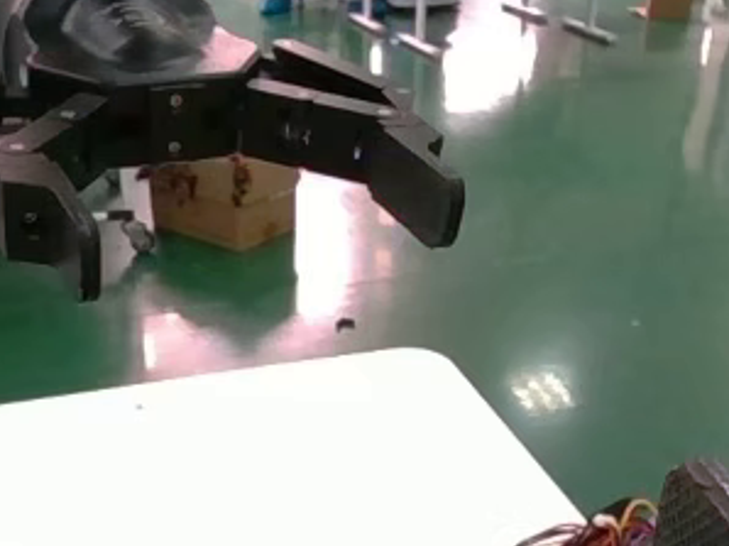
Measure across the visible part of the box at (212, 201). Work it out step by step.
Actual size: about 41.6 cm
Edge pixels: (153, 196), (294, 209)
Size in pixels = sqrt((294 - 153)^2 + (209 - 196)^2) = 142 px
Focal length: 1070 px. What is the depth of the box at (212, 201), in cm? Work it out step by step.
Depth = focal length * actual size / size in pixels = 1070 * 41.6 / 142 = 313.5 cm
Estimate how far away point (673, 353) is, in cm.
233.9
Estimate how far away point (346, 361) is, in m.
1.138
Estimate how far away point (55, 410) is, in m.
1.078
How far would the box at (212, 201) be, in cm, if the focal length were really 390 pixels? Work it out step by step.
Depth = focal length * actual size / size in pixels = 390 * 41.6 / 142 = 114.3 cm
